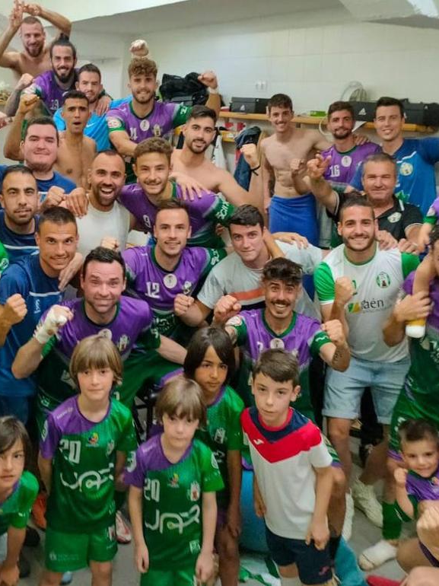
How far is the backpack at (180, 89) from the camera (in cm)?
573.8
